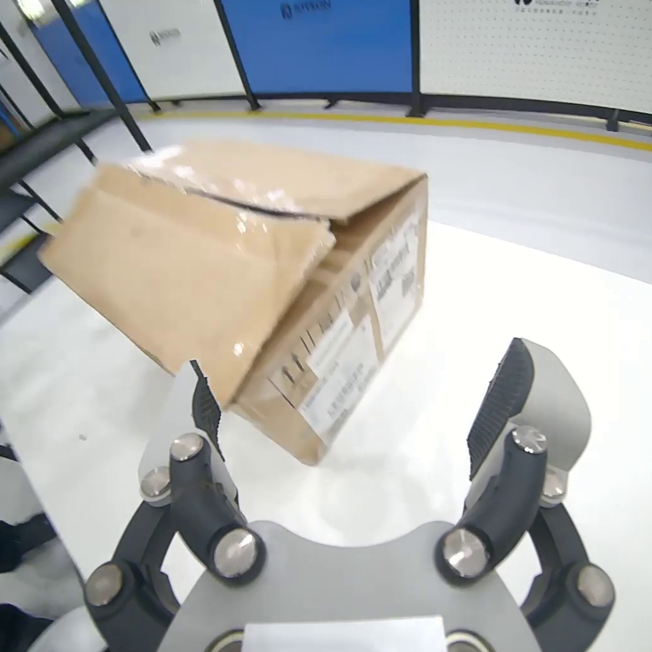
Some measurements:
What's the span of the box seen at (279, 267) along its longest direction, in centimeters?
31.5 cm

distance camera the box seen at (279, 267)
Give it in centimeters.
18.7 cm

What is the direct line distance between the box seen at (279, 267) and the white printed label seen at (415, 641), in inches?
6.9 in

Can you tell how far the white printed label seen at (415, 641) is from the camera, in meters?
0.046 m

